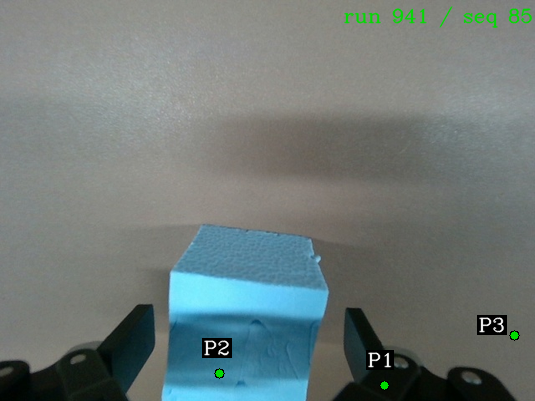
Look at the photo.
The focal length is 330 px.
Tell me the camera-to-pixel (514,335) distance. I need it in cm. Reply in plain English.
Roughly 19.2 cm from the viewpoint.
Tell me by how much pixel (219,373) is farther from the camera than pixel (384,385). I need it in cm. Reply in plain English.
By about 3.8 cm.
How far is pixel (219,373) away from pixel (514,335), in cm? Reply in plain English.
About 17.9 cm, straight-line.
